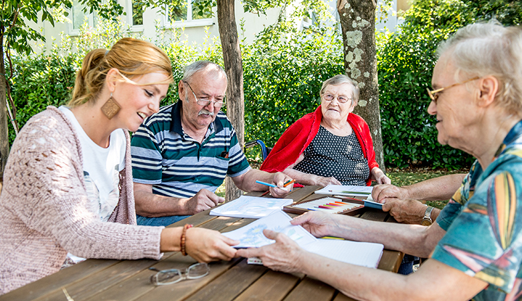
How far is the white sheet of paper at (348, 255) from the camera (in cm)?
160.5
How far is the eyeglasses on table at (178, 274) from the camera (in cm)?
142.5
